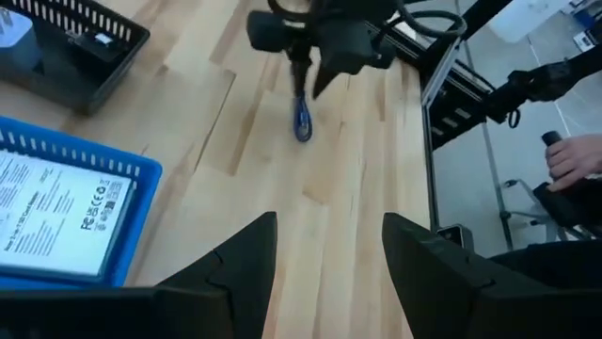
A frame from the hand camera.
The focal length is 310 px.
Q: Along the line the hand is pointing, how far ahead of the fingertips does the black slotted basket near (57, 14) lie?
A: Roughly 26.9 centimetres
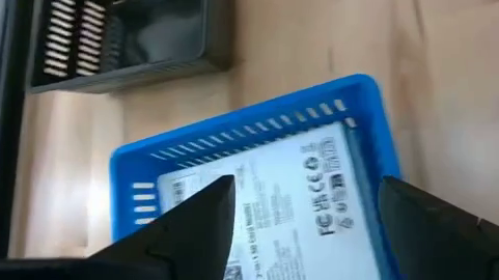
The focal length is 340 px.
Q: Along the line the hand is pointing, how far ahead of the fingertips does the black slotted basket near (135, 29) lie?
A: Roughly 19.7 centimetres
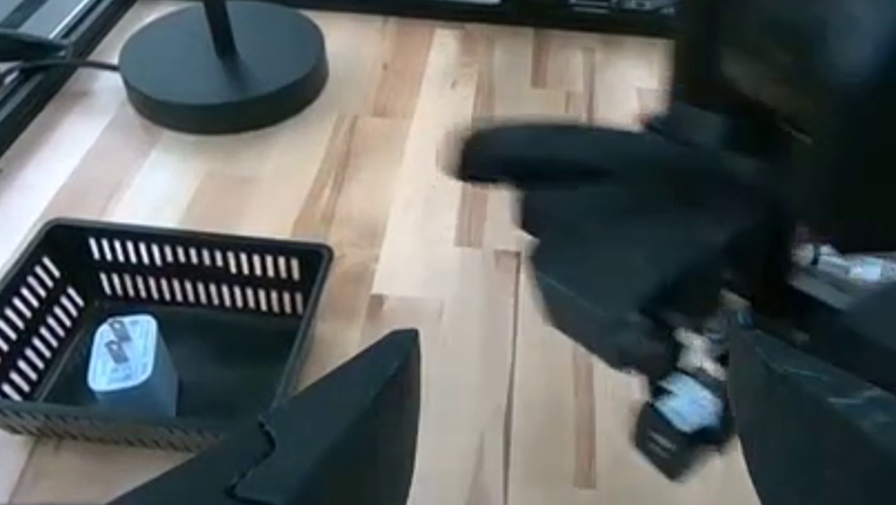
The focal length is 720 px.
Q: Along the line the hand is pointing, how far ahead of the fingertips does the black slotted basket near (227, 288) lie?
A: Roughly 26.6 centimetres
